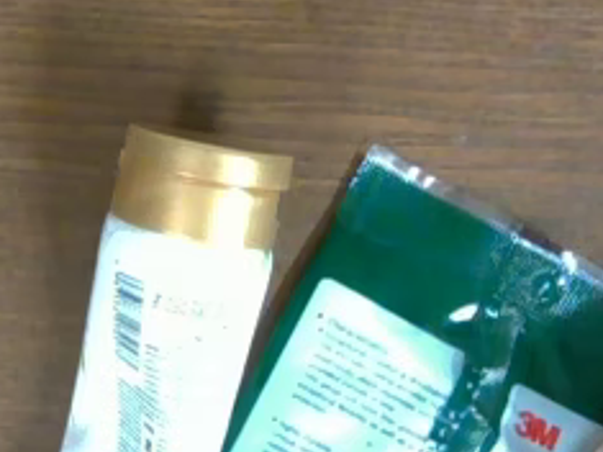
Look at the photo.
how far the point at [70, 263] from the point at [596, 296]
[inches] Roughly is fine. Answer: 7
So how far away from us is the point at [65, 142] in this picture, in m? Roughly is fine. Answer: 0.26
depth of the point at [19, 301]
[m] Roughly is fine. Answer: 0.26
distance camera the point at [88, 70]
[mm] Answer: 256
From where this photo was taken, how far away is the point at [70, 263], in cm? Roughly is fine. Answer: 26
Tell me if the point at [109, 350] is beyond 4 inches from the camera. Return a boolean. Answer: true
